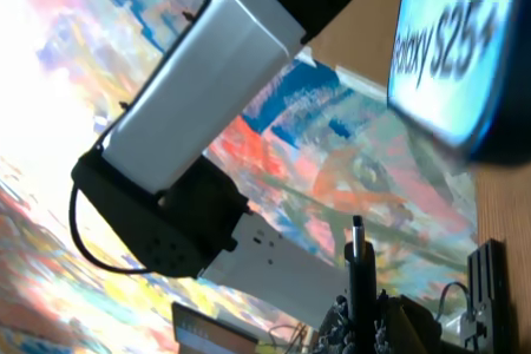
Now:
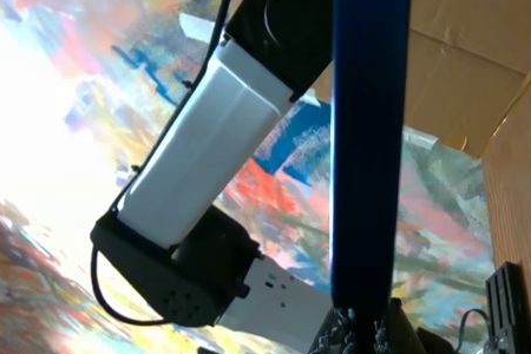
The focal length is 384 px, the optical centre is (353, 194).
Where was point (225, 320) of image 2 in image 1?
[210, 273]
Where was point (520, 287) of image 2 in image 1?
[502, 264]
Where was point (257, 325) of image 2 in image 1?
[242, 280]
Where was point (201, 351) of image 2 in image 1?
[174, 305]
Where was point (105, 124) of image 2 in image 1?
[84, 64]
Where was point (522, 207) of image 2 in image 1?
[511, 185]
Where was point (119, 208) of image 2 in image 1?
[105, 145]
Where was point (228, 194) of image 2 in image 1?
[212, 150]
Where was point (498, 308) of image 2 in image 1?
[478, 283]
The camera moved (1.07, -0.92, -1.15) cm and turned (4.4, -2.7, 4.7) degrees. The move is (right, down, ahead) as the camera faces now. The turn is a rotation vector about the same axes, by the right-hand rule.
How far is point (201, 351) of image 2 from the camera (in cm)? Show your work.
Same point in image 1: (174, 305)
Lens distortion: small
Corrected for the turn = (174, 305) rotated by (-4.4, 2.7, -4.7) degrees = (202, 349)
Shift in y = 349 - 351 = -2 px, too small to triangulate
Estimated depth: about 152.9 cm
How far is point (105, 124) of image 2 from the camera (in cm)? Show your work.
Same point in image 1: (84, 64)
Lens distortion: small
Corrected for the turn = (84, 64) rotated by (-4.4, 2.7, -4.7) degrees = (107, 120)
Shift in y = 120 - 124 = -4 px, too small to triangulate
Estimated depth: about 103.0 cm
